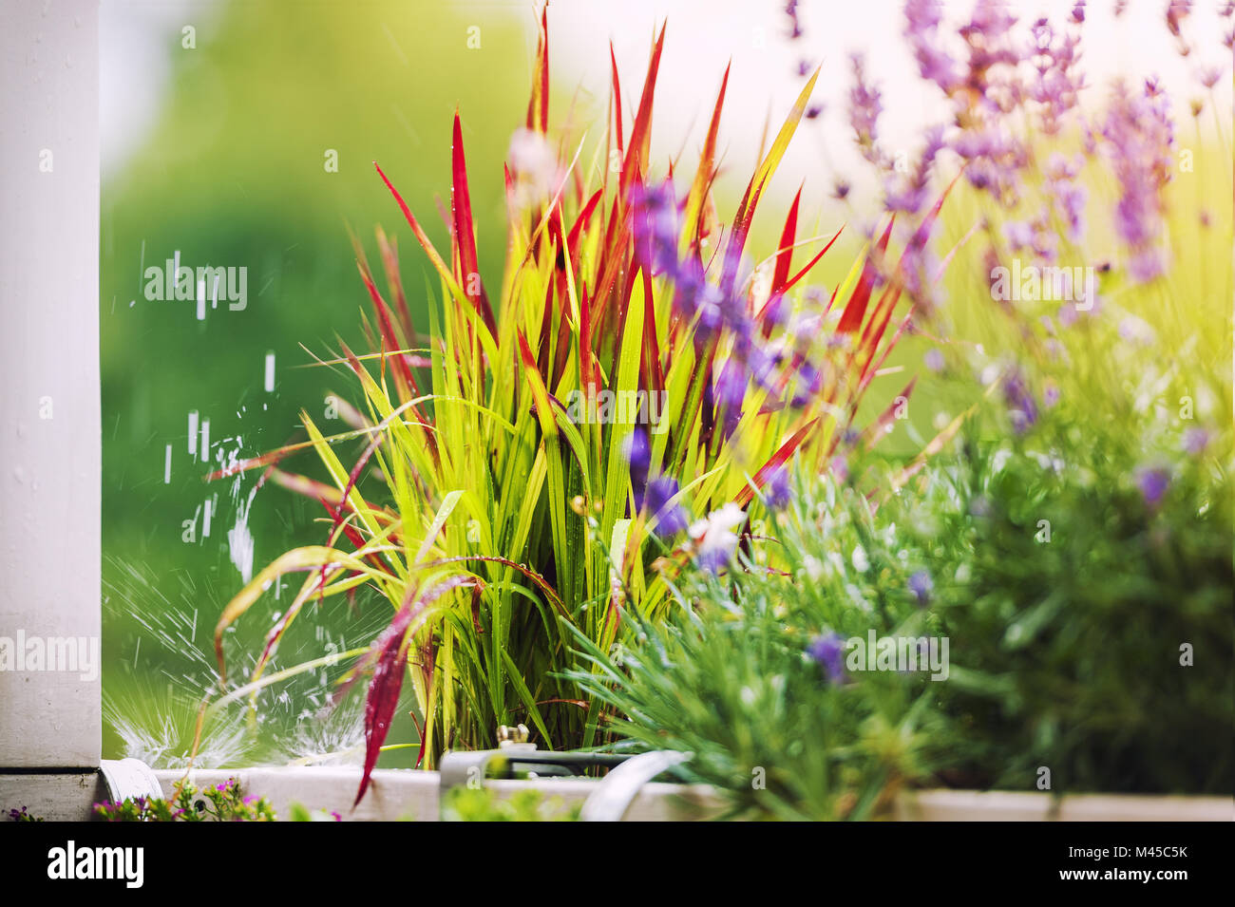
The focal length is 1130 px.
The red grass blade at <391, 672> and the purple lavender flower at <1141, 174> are 473 mm apart.
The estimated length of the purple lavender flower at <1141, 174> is 102 mm.
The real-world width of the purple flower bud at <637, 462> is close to 15 mm.
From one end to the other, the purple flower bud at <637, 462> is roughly 48 mm.
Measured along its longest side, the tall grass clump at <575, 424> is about 509 mm.
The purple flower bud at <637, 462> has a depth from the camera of 687 mm.
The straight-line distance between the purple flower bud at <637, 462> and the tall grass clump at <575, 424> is 45 mm.
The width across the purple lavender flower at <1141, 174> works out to 28 mm.
